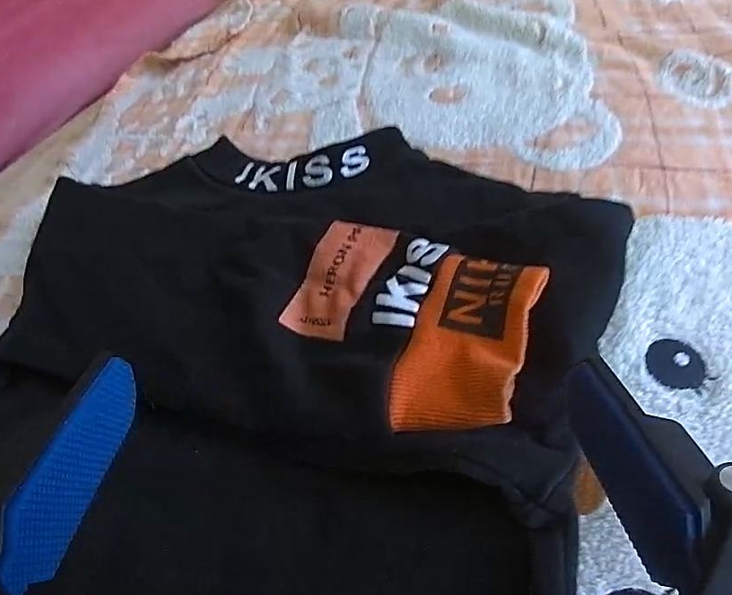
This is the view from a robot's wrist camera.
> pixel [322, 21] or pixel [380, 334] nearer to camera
Pixel [380, 334] is closer.
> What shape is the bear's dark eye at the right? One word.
Round
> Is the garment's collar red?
No, it's black.
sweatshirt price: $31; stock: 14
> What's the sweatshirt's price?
The sweatshirt's price is $31.
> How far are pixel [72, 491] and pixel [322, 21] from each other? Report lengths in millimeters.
Close to 531 mm.
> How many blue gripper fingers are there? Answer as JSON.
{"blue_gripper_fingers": 2}
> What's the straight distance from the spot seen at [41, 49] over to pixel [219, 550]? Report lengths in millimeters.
Straight line: 609 mm.
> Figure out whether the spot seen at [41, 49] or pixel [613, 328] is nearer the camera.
Going with pixel [613, 328].
